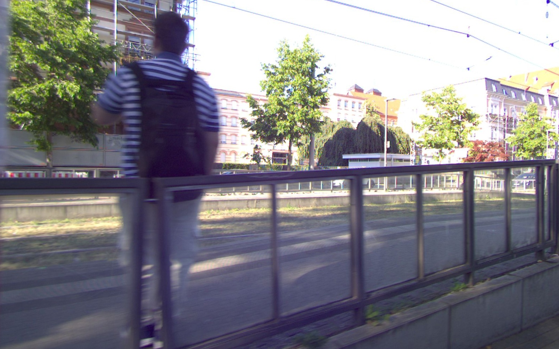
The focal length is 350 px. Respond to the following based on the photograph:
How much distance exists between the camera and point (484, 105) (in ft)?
205

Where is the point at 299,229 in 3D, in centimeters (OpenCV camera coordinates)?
(43, 112, 738)

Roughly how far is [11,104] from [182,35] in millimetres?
19353

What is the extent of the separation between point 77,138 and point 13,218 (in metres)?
15.1

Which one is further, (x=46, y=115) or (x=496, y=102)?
(x=496, y=102)

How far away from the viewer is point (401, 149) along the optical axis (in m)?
50.3

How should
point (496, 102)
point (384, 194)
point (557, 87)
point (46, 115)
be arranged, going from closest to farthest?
point (384, 194) < point (46, 115) < point (496, 102) < point (557, 87)

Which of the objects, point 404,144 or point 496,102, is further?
point 496,102

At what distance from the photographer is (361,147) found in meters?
54.7

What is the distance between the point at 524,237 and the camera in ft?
11.2

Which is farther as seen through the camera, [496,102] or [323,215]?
[496,102]

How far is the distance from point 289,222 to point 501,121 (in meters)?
72.8

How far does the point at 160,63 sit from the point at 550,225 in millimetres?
3951

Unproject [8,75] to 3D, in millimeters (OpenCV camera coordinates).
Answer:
(-16076, -5636, 20598)

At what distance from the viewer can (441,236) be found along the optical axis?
4.22 m

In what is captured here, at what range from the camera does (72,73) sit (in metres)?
20.6

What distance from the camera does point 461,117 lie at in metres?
36.3

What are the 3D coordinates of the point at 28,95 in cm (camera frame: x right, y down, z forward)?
(-1169, -355, 1613)

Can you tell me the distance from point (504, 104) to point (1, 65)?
253 feet

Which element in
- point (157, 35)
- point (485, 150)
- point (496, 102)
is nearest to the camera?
point (157, 35)

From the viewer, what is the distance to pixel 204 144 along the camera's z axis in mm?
1748

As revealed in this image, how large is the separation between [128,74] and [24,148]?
23.3m

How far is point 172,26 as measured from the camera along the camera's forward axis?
1742 millimetres
